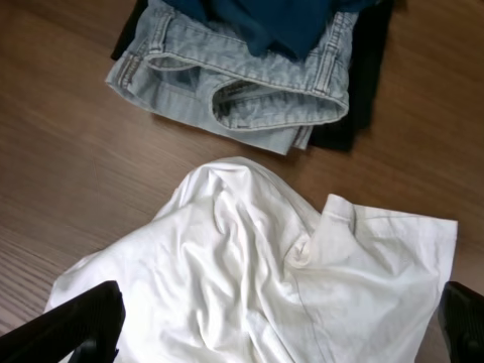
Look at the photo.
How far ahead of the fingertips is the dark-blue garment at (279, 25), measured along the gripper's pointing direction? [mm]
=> Estimated 241 millimeters.
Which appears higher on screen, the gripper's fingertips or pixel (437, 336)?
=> In the frame, the gripper's fingertips appear higher than pixel (437, 336).
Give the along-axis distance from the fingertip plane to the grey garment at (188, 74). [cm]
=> Roughly 26.4 centimeters ahead of the tips.
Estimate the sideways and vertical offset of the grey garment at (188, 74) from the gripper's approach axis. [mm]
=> Move 94 millimeters to the left and 26 millimeters up.
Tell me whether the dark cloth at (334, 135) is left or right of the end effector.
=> Right, judging by the image.
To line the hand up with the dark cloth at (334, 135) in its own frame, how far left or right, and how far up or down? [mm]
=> The alignment correction needed for the dark cloth at (334, 135) in the gripper frame is 55 millimeters to the right and 40 millimeters down.
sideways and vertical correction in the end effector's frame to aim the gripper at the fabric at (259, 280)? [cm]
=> The in-plane displacement from the gripper axis to the fabric at (259, 280) amounts to 2.4 centimeters to the left and 15.7 centimeters down.
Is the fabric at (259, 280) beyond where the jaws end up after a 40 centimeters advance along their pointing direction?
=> No
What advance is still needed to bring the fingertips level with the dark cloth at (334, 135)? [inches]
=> Something like 10.8 inches.
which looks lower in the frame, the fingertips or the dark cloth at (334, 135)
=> In the frame, the fingertips appear lower than the dark cloth at (334, 135).
